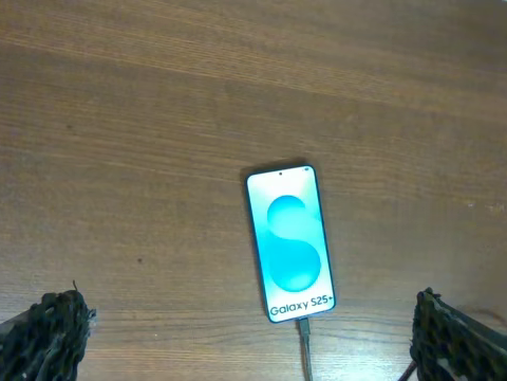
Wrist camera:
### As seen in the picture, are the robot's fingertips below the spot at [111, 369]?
No.

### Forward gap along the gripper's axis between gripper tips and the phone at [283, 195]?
Along where the gripper points, the separation between its tips and the phone at [283, 195] is 9.8 inches.

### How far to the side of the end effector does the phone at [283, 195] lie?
The lateral move that lines the hand up with the phone at [283, 195] is 1.1 inches right.

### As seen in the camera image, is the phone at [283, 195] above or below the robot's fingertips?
The phone at [283, 195] appears above the robot's fingertips in the camera image.

